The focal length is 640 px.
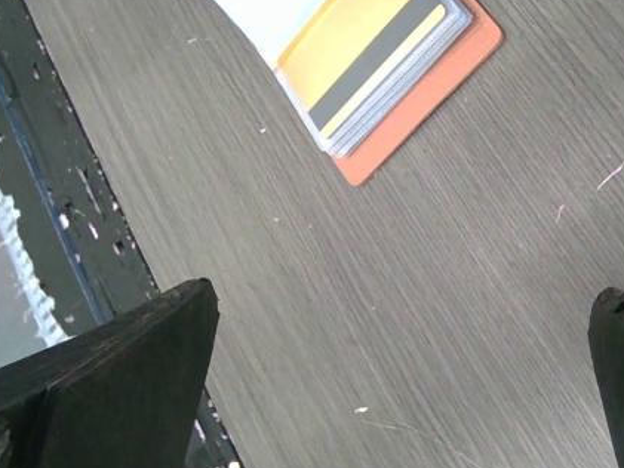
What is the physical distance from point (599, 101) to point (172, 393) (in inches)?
7.88

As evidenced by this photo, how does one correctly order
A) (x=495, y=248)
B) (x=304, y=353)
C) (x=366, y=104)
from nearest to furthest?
(x=495, y=248)
(x=366, y=104)
(x=304, y=353)

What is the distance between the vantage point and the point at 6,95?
0.52 m

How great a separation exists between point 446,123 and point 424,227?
0.05 m

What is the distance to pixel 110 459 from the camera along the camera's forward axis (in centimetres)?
10.6

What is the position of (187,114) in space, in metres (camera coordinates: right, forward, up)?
(-0.072, 0.398, 0.072)

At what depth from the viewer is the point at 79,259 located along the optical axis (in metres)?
0.47

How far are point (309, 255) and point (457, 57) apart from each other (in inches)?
5.08

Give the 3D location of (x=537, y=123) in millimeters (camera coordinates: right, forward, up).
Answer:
(96, 261, 47)

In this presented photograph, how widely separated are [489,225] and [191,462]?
0.25 metres

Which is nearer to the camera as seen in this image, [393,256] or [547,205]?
[547,205]

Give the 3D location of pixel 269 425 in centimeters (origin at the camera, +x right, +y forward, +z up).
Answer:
(-2.3, 37.0, -10.8)

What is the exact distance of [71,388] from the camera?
0.10 m

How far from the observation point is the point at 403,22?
283 millimetres

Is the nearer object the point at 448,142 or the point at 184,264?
the point at 448,142

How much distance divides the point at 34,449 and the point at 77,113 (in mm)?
414

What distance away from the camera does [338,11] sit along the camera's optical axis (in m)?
0.30

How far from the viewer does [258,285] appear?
1.208ft

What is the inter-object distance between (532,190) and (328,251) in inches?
4.52

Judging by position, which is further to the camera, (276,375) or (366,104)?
(276,375)

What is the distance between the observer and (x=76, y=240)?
0.47m

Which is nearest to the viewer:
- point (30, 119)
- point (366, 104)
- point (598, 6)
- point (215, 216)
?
point (598, 6)

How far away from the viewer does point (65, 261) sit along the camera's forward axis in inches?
18.80
